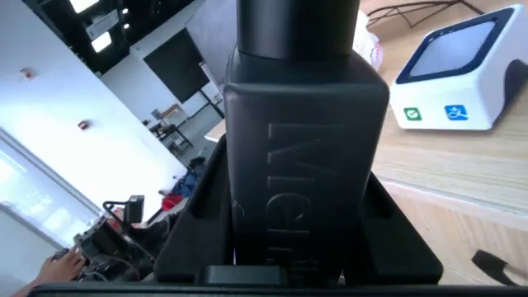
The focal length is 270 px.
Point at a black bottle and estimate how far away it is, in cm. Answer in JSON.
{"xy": [307, 93], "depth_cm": 5.6}
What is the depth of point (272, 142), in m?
0.062
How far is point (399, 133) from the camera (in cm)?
34.0
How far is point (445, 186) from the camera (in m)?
0.246
